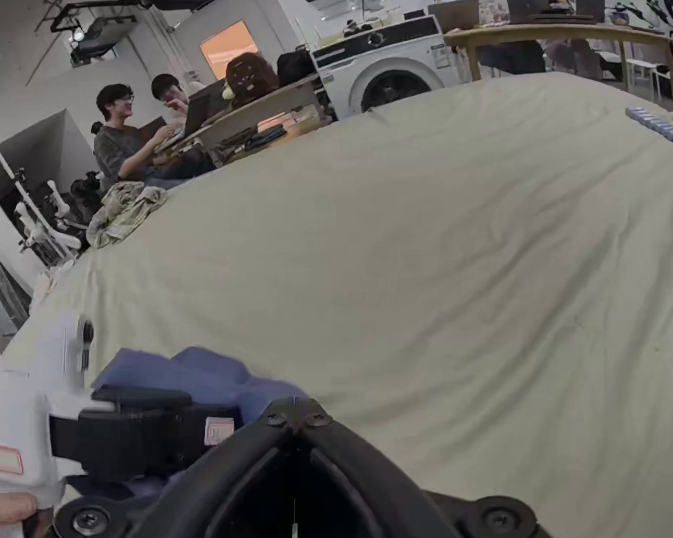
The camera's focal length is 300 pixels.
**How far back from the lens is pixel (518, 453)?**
roughly 131 mm

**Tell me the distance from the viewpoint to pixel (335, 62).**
roughly 1103 mm

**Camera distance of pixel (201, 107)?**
roughly 1435 mm

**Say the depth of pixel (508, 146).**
roughly 387 mm

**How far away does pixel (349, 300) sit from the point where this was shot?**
roughly 269 mm

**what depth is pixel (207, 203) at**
roughly 681 mm

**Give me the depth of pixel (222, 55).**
roughly 4734 mm

